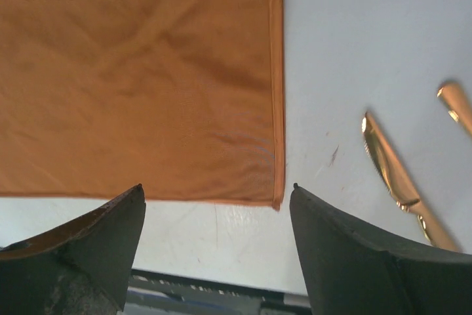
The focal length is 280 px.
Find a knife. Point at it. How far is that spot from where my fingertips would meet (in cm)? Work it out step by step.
Where the fingertips would meet: at (216, 189), depth ≈ 14.9 cm
Knife: at (402, 188), depth ≈ 24.6 cm
Ahead = object depth − fingertip depth = 24.6 − 14.9 = 9.7 cm
Right of the fingertips ≈ 16.1 cm
Down from the fingertips ≈ 1.0 cm
Straight-line distance = √(ahead² + right² + down²) = √(9.7² + 16.1² + 1.0²) = 18.8 cm
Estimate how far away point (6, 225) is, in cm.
43.7
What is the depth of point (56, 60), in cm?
22.5
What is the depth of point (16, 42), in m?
0.221
